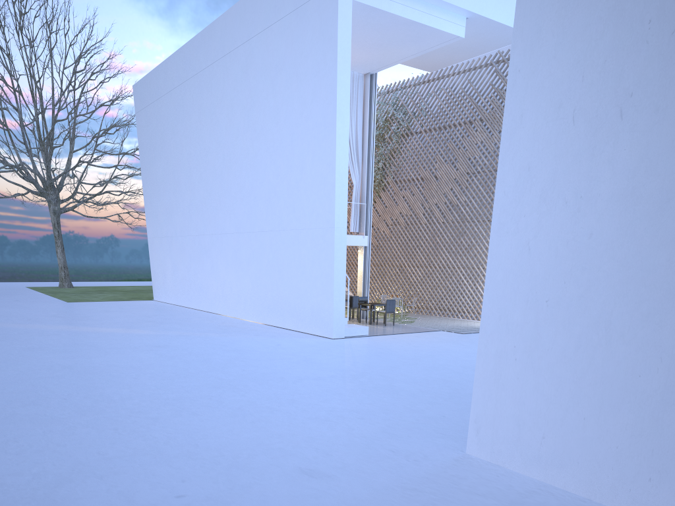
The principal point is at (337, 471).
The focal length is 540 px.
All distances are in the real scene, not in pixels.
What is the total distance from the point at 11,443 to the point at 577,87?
328 cm

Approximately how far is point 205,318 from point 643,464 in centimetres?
851

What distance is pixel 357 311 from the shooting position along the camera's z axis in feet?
31.5

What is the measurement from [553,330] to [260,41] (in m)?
7.43

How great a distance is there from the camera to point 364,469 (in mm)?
2820

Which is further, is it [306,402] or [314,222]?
[314,222]

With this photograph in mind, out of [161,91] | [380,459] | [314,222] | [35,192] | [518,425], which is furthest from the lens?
[35,192]

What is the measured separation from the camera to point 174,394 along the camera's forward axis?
4270mm

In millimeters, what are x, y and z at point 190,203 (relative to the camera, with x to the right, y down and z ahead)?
(-2776, -5070, 10266)

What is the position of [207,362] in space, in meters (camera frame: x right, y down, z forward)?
(-1.33, -1.11, 5.57)

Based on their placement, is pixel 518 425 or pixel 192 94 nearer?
pixel 518 425

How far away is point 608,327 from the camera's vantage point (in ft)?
7.51

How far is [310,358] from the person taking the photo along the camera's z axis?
5.91 meters

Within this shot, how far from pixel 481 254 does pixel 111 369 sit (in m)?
7.20

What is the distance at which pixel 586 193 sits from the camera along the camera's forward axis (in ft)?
7.40

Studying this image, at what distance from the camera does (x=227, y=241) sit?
9.33m

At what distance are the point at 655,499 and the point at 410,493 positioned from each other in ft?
3.36

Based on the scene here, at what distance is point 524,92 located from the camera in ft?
7.84

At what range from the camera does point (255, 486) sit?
2581 mm

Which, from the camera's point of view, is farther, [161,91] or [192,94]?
[161,91]

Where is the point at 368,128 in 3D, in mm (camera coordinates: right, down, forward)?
(510, -5573, 8829)

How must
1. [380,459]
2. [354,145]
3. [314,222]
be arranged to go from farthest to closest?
[354,145], [314,222], [380,459]

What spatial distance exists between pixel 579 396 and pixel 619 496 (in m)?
0.48
